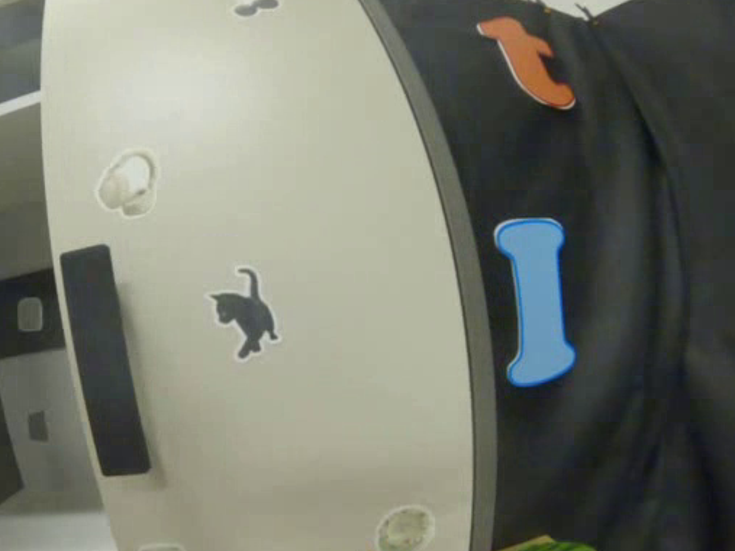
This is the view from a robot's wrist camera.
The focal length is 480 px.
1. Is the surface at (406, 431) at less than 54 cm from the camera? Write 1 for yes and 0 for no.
1
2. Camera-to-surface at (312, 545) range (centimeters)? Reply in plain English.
The surface at (312, 545) appears at a camera distance of 26 cm.
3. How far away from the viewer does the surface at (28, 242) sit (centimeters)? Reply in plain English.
The estimated depth of the surface at (28, 242) from the camera is 51 cm.
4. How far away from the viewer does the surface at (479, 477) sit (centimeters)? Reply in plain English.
From the lens, the surface at (479, 477) is about 29 cm away.
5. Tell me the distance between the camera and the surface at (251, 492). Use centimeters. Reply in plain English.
The surface at (251, 492) lies at roughly 26 cm from the camera.
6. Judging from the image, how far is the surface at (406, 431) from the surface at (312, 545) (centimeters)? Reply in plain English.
Between the surface at (406, 431) and the surface at (312, 545), the distance is 11 cm.
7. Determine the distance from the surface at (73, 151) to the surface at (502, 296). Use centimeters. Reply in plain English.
The distance separating the surface at (73, 151) and the surface at (502, 296) is roughly 61 cm.
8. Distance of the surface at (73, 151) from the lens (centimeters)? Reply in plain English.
The range from the camera to the surface at (73, 151) is 26 cm.
